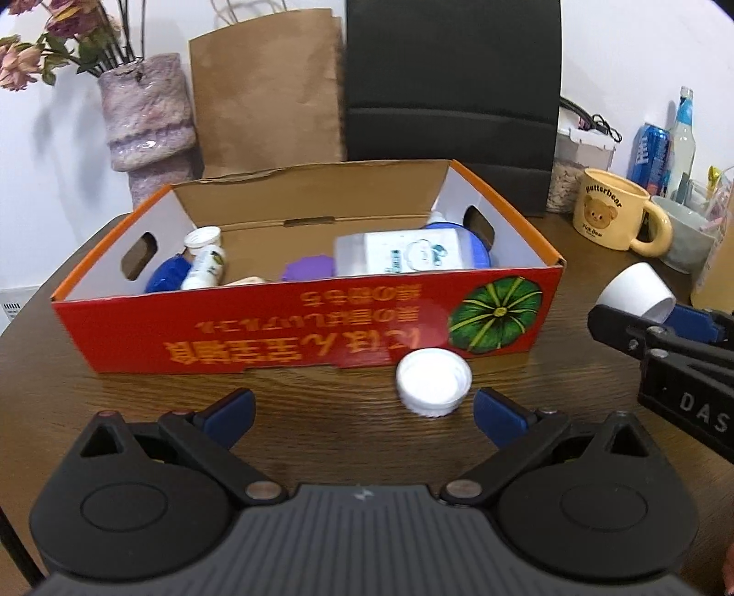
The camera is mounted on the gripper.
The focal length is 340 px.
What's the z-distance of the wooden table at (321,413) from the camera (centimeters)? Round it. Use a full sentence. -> The depth of the wooden table at (321,413) is 19 cm.
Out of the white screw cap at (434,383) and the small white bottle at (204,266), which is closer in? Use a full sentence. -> The nearer to the camera, of the white screw cap at (434,383) and the small white bottle at (204,266), is the white screw cap.
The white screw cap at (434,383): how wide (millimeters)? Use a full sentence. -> The white screw cap at (434,383) measures 43 mm across.
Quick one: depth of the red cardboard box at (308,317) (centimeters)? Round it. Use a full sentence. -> The distance from the camera to the red cardboard box at (308,317) is 18 cm.
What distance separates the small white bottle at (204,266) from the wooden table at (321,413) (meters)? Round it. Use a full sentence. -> distance from the small white bottle at (204,266) to the wooden table at (321,413) is roughly 0.16 m
